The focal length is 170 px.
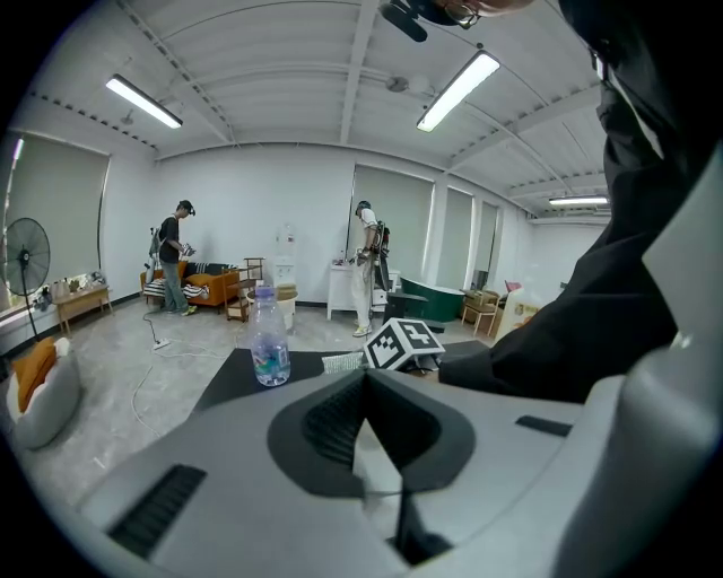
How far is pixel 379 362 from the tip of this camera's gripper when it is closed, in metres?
0.12

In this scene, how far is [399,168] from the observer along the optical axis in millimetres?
2538

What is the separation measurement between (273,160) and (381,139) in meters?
1.70

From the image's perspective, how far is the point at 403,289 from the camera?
2.74 meters

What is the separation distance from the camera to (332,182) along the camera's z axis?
2394 millimetres

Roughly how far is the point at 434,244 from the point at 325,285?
2.06 meters

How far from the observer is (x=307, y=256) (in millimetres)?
2563

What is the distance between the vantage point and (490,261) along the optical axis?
337.2cm

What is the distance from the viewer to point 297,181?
2275 mm

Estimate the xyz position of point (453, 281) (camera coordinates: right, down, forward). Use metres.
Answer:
(1.868, -0.133, 3.275)

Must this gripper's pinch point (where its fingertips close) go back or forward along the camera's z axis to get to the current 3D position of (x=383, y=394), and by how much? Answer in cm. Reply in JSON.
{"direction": "back", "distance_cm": 2.3}

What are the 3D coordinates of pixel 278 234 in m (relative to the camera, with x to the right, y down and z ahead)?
(-1.142, -0.732, 2.125)

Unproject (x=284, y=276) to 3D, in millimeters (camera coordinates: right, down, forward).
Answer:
(-1063, -164, 2189)

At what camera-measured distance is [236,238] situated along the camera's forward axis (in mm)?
2248

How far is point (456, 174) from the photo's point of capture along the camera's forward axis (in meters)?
2.54

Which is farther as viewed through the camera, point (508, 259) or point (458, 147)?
point (508, 259)

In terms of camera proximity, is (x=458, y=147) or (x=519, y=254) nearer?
(x=458, y=147)

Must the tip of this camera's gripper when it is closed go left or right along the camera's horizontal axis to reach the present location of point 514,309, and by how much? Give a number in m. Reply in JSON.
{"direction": "right", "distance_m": 0.381}

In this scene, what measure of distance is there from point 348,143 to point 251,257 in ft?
7.51

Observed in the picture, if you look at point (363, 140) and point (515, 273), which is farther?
point (515, 273)

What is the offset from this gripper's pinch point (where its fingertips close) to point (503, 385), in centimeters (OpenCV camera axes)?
(14.2, 5.1, 2.7)

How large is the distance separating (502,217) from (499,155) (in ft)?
5.43

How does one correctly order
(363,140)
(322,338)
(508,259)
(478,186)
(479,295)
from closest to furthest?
(322,338)
(363,140)
(479,295)
(478,186)
(508,259)

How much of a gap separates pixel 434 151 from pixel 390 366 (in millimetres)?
3389

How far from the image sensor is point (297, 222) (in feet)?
7.94

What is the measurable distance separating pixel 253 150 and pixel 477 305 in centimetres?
438.4

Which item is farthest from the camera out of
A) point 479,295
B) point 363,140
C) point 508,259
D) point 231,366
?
point 508,259
